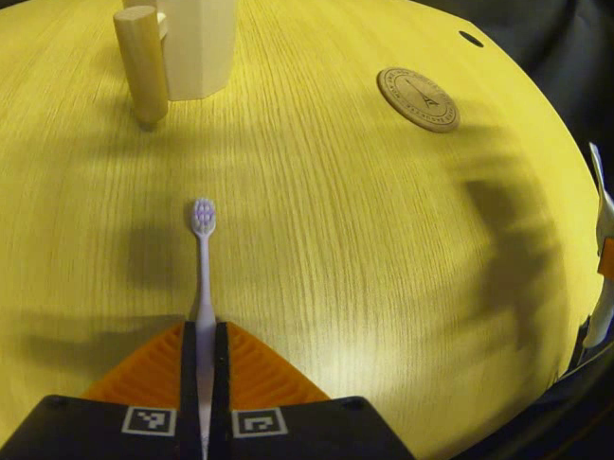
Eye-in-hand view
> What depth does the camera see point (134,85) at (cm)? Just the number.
12.7
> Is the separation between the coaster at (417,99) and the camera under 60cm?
yes
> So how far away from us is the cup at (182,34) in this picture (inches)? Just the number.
5.1
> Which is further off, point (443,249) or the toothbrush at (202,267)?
point (443,249)
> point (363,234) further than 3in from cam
yes
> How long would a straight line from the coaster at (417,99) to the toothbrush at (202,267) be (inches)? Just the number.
9.8
